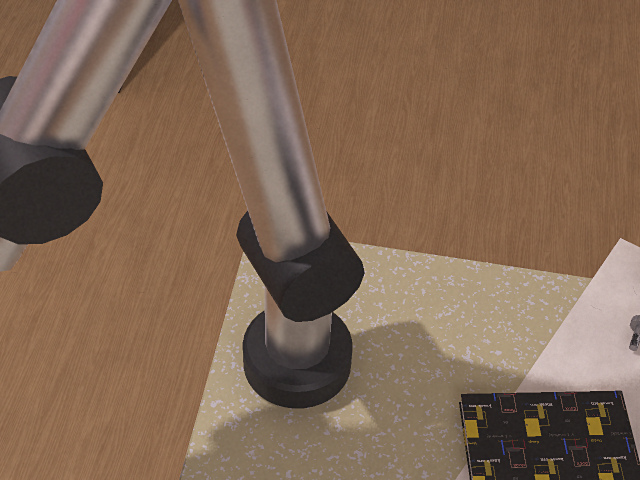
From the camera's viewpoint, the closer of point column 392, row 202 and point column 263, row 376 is point column 263, row 376.
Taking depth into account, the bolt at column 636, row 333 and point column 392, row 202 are 102 cm apart.
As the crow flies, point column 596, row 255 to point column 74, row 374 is 91 cm.
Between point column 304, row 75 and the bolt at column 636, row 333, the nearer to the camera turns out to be the bolt at column 636, row 333.
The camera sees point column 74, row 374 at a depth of 179 cm.
